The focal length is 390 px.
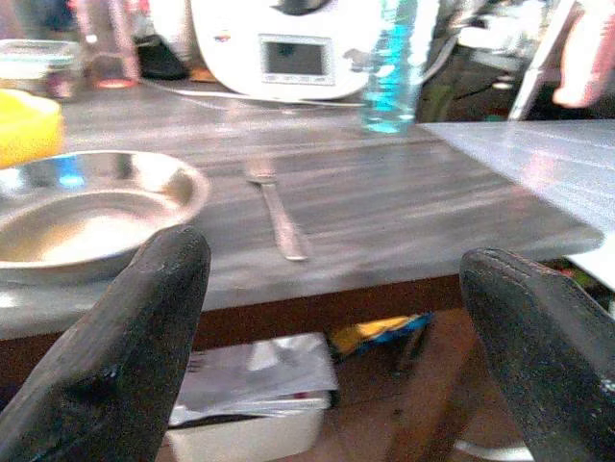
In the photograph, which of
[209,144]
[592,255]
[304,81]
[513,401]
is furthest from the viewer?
[304,81]

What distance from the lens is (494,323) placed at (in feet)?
0.28

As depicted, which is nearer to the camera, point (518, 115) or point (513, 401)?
point (513, 401)

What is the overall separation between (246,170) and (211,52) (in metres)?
0.28

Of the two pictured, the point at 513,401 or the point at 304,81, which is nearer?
the point at 513,401

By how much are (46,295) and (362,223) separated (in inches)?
8.63

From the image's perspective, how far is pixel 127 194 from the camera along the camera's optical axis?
1.012 ft

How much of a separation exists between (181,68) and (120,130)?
0.950ft

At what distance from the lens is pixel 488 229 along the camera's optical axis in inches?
12.72

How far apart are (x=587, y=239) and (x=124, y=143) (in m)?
0.46

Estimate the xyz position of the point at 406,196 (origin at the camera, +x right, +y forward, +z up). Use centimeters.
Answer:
(8.9, 36.3, 3.2)

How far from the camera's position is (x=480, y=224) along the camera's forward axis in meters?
0.33

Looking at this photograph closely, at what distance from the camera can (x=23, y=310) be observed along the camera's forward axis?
21.3 centimetres

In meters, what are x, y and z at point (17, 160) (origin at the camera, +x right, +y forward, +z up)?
(-0.222, 0.292, 0.053)

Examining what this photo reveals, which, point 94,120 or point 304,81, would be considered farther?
point 304,81

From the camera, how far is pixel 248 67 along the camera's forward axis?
0.57 meters

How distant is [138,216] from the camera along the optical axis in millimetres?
292

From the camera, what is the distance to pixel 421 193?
372 millimetres

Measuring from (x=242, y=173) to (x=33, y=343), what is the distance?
217mm

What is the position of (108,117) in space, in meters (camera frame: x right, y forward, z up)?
(-0.257, 0.489, 0.143)

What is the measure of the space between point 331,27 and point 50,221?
50.3cm

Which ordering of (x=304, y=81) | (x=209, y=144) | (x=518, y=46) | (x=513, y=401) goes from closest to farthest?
(x=513, y=401) → (x=209, y=144) → (x=304, y=81) → (x=518, y=46)

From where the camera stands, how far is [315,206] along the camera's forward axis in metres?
0.34
